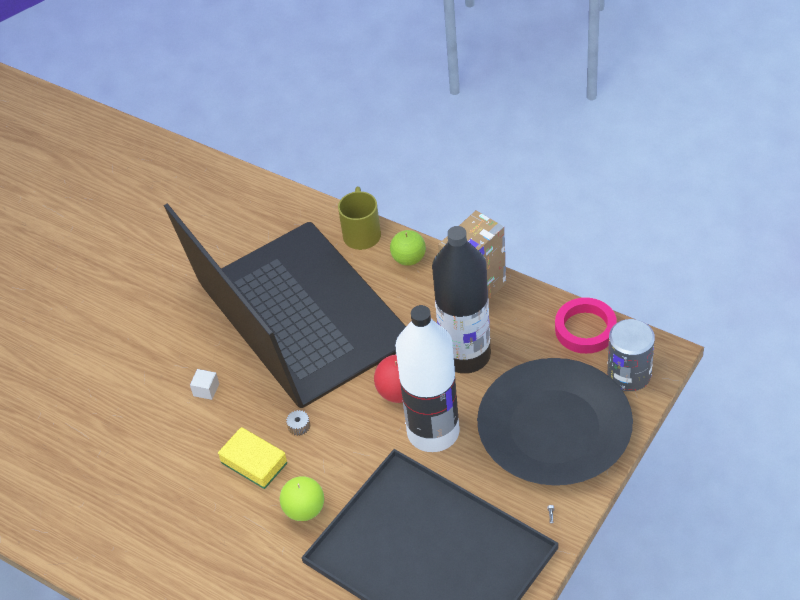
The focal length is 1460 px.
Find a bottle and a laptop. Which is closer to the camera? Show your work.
Bottle: at (428, 382), depth: about 226.0 cm
Laptop: at (299, 309), depth: about 261.0 cm
Comparison: 226.0 < 261.0
Answer: bottle
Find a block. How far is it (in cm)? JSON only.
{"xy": [204, 384], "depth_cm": 249.1}
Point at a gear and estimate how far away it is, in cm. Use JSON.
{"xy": [298, 423], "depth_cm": 244.2}
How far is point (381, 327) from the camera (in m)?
2.570
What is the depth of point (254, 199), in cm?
281.2
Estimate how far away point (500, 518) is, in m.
2.315
